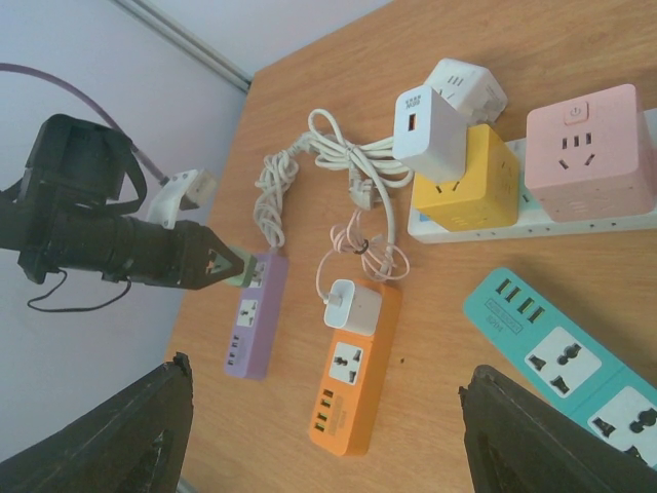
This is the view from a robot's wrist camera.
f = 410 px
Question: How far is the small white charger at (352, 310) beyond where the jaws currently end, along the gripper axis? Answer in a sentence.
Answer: In the gripper's forward direction, the gap from the tips to the small white charger at (352, 310) measures 21.4 cm.

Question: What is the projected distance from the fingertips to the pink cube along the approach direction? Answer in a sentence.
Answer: Ignoring sideways offset, the pink cube is ahead of the fingertips along the approach axis by 15.8 cm.

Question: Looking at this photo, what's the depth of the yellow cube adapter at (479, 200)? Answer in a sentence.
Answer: The depth of the yellow cube adapter at (479, 200) is 27.7 cm.

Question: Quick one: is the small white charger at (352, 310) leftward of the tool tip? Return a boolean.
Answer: false

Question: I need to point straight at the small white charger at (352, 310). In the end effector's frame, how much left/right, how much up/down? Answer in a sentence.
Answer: To line the gripper up with the small white charger at (352, 310) in its own frame, it should move 2.0 cm to the right and 12.9 cm down.

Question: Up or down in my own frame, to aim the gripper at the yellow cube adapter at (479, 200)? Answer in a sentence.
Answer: In the end effector's frame, pointing straight at the yellow cube adapter at (479, 200) requires the gripper to move down.

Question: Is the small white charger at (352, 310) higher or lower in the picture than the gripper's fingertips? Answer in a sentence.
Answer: The small white charger at (352, 310) is higher in the picture.

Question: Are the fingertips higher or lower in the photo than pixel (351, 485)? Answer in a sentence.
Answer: The fingertips are higher in the photo.

